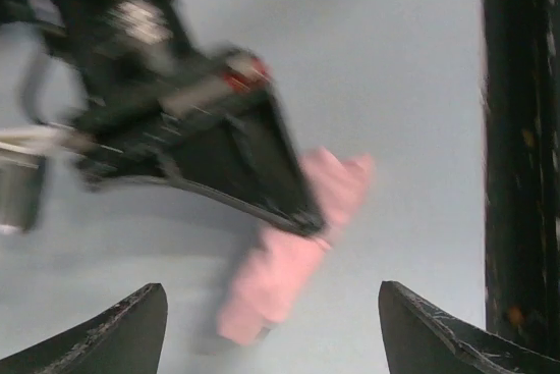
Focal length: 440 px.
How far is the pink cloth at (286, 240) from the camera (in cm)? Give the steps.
Real size: about 4.0 cm
Opposite edges: (261, 225), (321, 261)
Size in pixels = sqrt((321 - 261)^2 + (261 - 225)^2) = 70 px
Distance = focal length * real size / size in pixels = 440 * 4.0 / 70 = 25.1 cm
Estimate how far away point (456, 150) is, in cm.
24.7
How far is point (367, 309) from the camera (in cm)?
24.6
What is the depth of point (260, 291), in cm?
23.1
